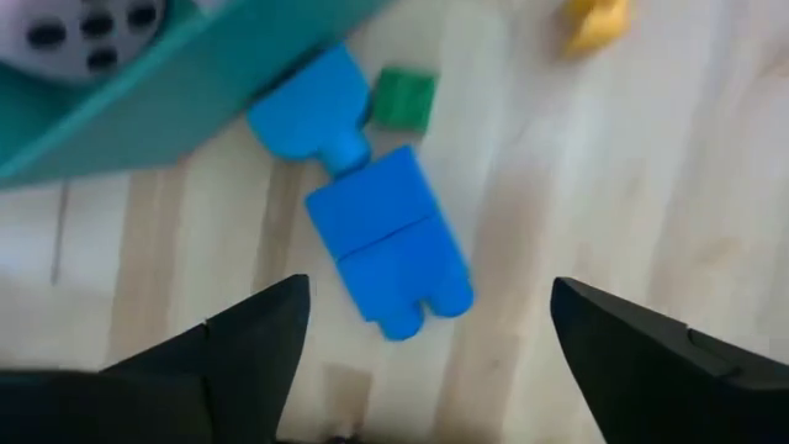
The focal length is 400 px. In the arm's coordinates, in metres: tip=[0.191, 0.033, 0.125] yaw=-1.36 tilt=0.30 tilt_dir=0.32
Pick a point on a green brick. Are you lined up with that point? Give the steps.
Green brick: pixel (403, 94)
Going straight down, the gripper lands at: (421, 246)
Offset right in the image ≈ -0.011 m
Offset up in the image ≈ 0.083 m
Image right, in the arm's axes = (cos(yaw), sin(yaw)) = (cos(-1.36), sin(-1.36)) = (0.209, -0.978)
Image up, in the arm's axes = (-sin(yaw), cos(yaw)) = (0.978, 0.209)
Move = offset right × image right + offset up × image up = -0.011 × (0.209, -0.978) + 0.083 × (0.978, 0.209) = (0.079, 0.028) m
Target = tip + move = (0.191, 0.033) + (0.079, 0.028) = (0.270, 0.061) m
Distance to move = √(0.079² + 0.028²) = 0.084 m
Lined up (within 0.02 m)? 0.084 ≥ 0.02, so no
